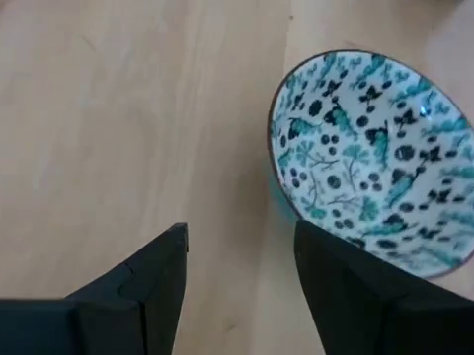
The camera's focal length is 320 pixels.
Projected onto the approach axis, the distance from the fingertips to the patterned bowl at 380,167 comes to 8.8 cm.
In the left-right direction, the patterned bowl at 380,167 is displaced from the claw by 9.5 cm to the right.
